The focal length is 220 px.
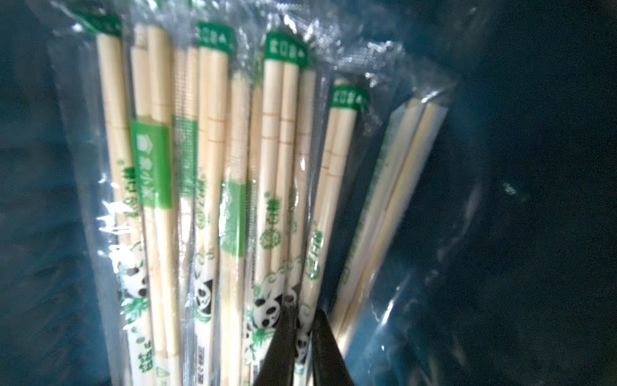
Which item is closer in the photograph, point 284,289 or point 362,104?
point 362,104

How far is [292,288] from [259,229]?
0.03m

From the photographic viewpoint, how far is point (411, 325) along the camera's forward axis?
90 mm

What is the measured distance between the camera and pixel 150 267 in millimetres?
86

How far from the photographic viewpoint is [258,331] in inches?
3.49

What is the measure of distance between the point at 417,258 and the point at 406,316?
25mm

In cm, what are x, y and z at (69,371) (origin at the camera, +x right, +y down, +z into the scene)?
(-11.4, 8.1, 10.5)

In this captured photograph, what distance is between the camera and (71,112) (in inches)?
2.70

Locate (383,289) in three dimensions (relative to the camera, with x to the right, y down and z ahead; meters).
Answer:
(0.035, 0.038, 0.092)

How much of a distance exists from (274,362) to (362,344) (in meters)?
0.06

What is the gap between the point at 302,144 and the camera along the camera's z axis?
0.223ft

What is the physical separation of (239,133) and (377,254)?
62mm

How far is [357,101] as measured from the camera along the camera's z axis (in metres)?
0.06

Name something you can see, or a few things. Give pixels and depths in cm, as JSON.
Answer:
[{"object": "paired disposable chopsticks", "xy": [214, 168], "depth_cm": 7.2}]

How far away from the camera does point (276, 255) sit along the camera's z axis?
0.08 m

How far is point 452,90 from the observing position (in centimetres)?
6.4

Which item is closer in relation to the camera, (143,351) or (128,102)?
(128,102)
